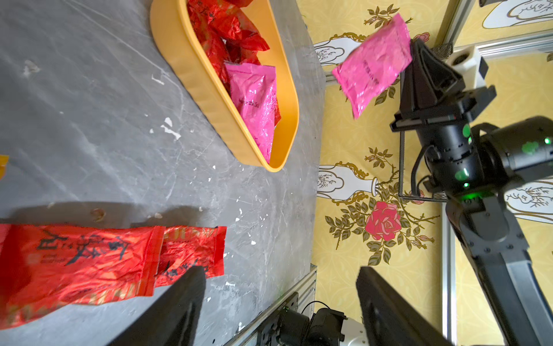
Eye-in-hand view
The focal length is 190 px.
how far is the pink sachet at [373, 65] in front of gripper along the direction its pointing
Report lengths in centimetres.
16.8 cm
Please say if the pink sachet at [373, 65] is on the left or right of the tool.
right
